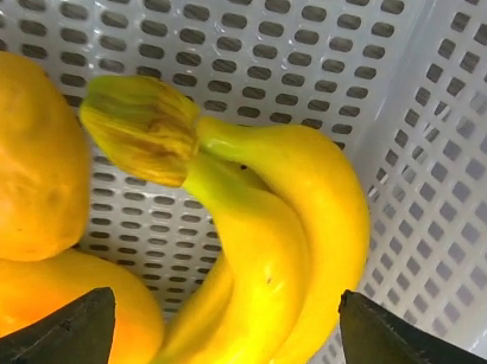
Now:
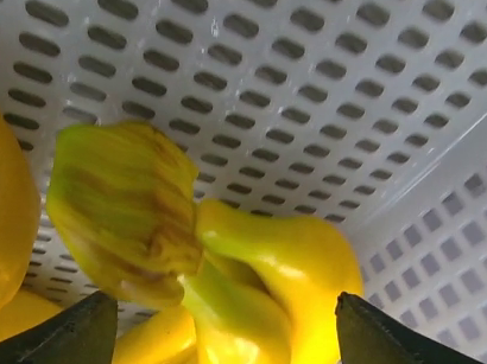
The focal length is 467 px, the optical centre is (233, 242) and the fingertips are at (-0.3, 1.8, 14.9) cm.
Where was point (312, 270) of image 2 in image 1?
[305, 168]
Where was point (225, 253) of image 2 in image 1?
[225, 156]
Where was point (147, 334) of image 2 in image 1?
[207, 283]
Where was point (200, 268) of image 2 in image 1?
[195, 151]
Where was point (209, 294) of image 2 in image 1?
[210, 179]
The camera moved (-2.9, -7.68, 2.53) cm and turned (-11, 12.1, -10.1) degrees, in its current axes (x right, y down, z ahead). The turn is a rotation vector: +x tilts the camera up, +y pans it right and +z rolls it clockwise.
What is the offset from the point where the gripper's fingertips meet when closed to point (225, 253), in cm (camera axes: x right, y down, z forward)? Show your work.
Same point in image 1: (225, 156)
Lens distortion: small
Without the rotation = (225, 156) rotated by (11, -12.1, 10.1) degrees = (146, 46)
Parallax in y = 46 - 253 = -207 px
Pixels from centre = 46 - 242 = -196 px
Depth = (focal length × move down - pixels from centre × move ahead) / parallax = (467 × (-7.68) - (-196) × 2.53) / (-207) = (-3586.56 - (-495.88)) / (-207) = -3090.68 / (-207) = 14.9 cm
Right of the camera = (x - centre x) × depth / focal length = (225 - 233) × 14.9 / 467 = -0.3 cm
Down from the camera = (y - centre y) × depth / focal length = (253 - 242) × 14.9 / 467 = 0.4 cm
From the fingertips = (right, down, depth) - fingertips = (-0.3, 0.4, 14.9) - (-0.3, 1.8, 14.9) = (0.0, -1.4, 0.0) cm
If I closed now, would that point be between the fingertips? maybe
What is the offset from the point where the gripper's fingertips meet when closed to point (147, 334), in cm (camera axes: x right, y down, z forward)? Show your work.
Same point in image 1: (207, 283)
Lens distortion: small
Without the rotation = (207, 283) rotated by (11, -12.1, 10.1) degrees = (106, 179)
Parallax in y = 179 - 334 = -155 px
Pixels from centre = 179 - 242 = -63 px
Depth = (focal length × move down - pixels from centre × move ahead) / parallax = (467 × (-7.68) - (-63) × 2.53) / (-155) = (-3586.56 - (-159.39)) / (-155) = -3427.17 / (-155) = 22.1 cm
Right of the camera = (x - centre x) × depth / focal length = (147 - 233) × 22.1 / 467 = -4.1 cm
Down from the camera = (y - centre y) × depth / focal length = (334 - 242) × 22.1 / 467 = 4.4 cm
From the fingertips = (right, down, depth) - fingertips = (-4.1, 4.4, 22.1) - (-0.3, 1.8, 14.9) = (-3.8, 2.6, 7.2) cm
If I closed now, would that point be between the fingertips? no
